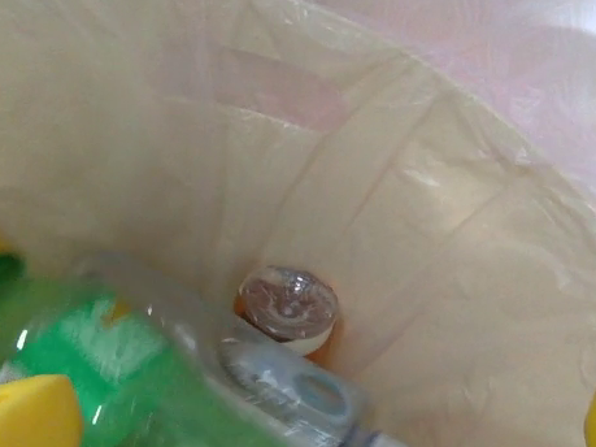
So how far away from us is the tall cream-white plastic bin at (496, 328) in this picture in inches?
Approximately 9 inches.
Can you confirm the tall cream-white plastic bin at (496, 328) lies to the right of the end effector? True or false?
True.
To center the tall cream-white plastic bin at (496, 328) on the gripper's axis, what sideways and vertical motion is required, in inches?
Right: 3 inches / down: 3 inches.
